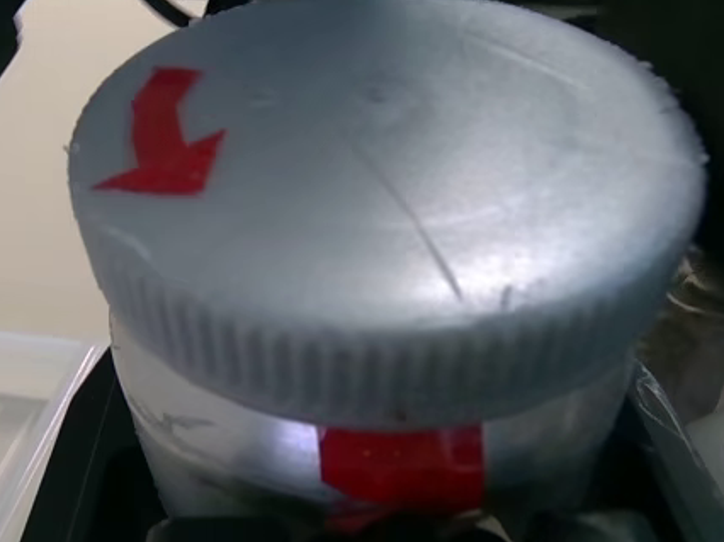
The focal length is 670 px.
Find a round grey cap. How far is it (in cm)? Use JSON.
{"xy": [371, 208], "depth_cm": 5.9}
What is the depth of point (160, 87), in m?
0.071
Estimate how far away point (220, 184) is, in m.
0.061
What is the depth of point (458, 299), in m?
0.052
